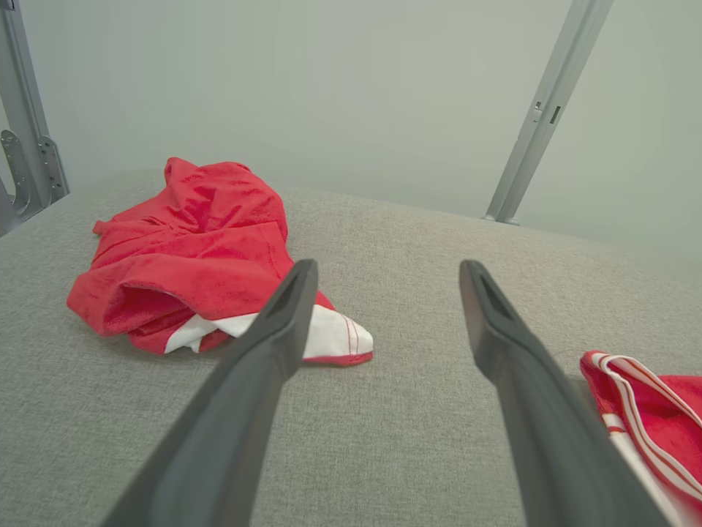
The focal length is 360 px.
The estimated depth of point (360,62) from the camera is 64.2 cm.
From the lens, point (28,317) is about 25.5 cm away.
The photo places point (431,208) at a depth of 80.7 cm.
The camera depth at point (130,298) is 21.4 cm.
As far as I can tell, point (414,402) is 24.0 cm from the camera.
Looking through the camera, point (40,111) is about 72.5 cm away.
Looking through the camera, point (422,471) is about 21.0 cm away.
